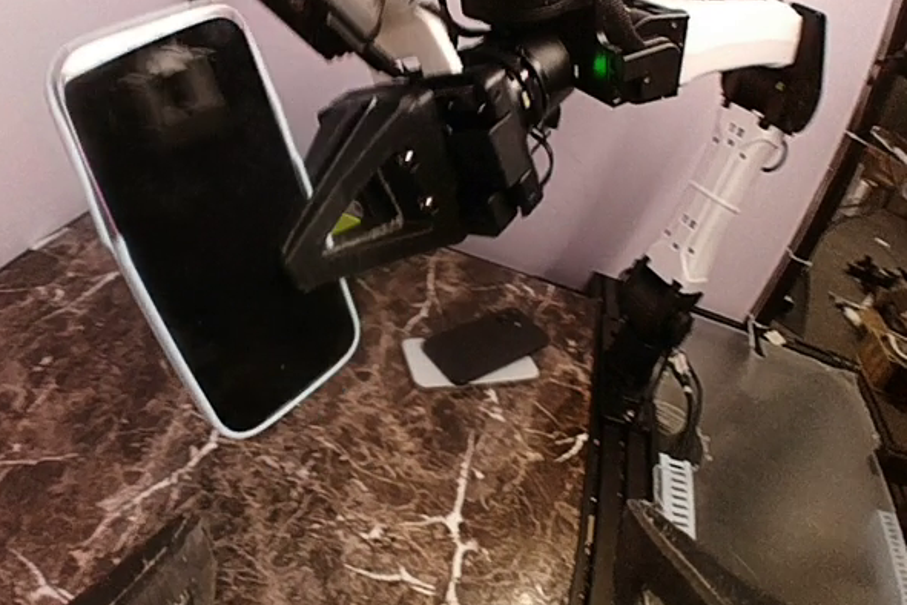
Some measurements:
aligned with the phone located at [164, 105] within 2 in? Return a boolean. false
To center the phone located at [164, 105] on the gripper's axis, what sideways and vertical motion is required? left by 3.0 in, then up by 2.9 in
